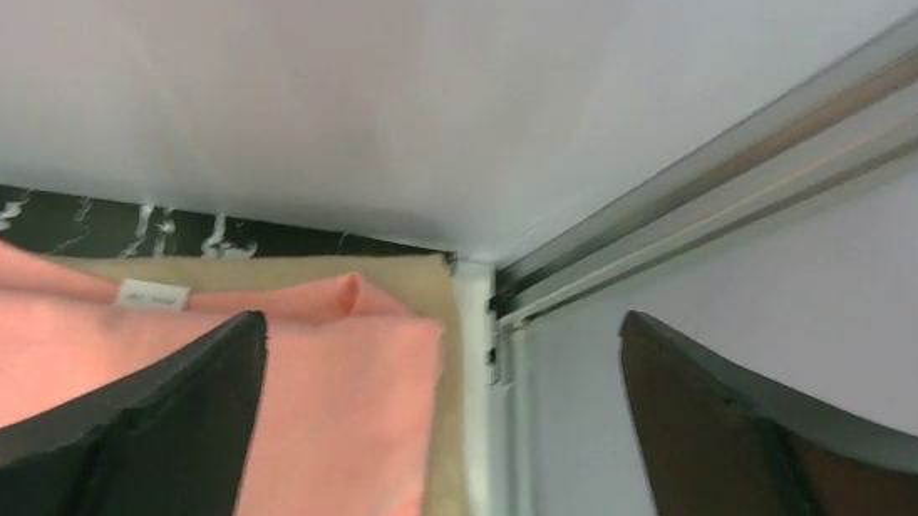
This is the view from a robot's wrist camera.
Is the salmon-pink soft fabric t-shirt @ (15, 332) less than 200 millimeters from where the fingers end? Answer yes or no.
yes
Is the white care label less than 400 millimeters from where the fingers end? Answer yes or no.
yes
